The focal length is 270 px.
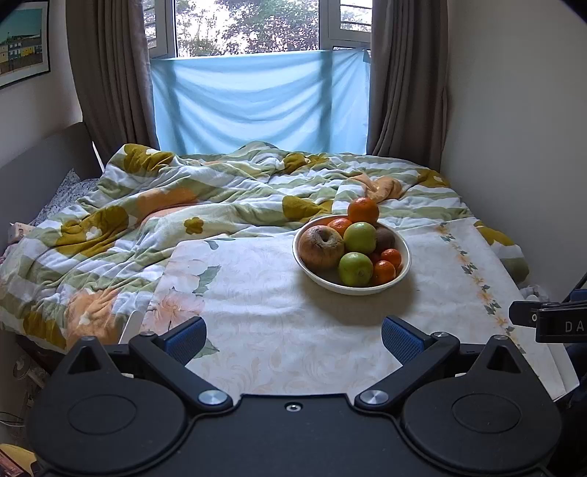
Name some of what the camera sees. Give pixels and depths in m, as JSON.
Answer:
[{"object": "white round fruit bowl", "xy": [405, 253], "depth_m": 0.428}]

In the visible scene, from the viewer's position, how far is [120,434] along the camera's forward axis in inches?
1.60

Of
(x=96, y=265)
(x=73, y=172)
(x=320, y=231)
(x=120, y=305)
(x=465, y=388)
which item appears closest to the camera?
(x=465, y=388)

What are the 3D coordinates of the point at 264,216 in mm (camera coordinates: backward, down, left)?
(-862, -127, 92)

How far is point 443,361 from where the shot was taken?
0.251 ft

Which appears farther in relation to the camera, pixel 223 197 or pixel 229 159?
pixel 229 159

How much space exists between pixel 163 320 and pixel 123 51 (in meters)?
1.458

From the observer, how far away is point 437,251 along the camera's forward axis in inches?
18.63

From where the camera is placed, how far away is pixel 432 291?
1.301ft

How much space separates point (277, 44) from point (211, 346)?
5.093 feet

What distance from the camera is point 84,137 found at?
113.3 centimetres

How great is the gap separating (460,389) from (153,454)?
75 mm

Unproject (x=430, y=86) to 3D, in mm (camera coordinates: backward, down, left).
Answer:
(-1134, -924, -742)

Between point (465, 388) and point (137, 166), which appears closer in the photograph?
point (465, 388)

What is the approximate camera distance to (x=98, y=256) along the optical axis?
74.7cm

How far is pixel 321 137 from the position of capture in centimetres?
152.5

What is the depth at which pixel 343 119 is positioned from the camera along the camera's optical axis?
146.2 centimetres

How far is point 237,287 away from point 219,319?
0.208 feet
